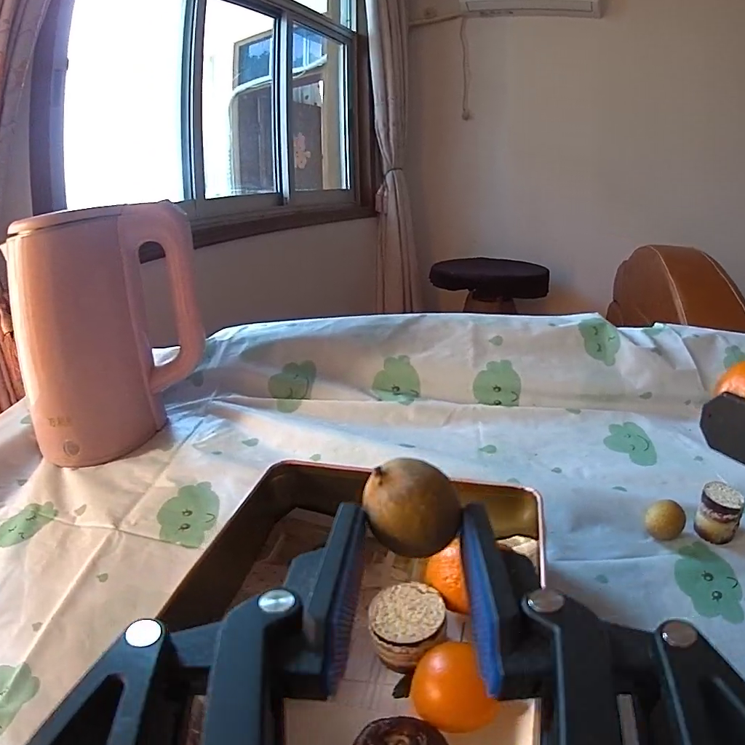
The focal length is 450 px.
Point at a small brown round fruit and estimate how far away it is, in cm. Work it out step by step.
Pixel: (409, 499)
Endpoints: (389, 460), (435, 553)
Apparent size = sqrt((435 - 389)^2 + (553 - 460)^2) = 104 px
Actual size ≈ 2.8 cm
Depth = focal length * actual size / apparent size = 450 * 2.8 / 104 = 12.1 cm
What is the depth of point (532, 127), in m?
2.048
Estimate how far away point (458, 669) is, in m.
0.141
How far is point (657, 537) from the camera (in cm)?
23.4
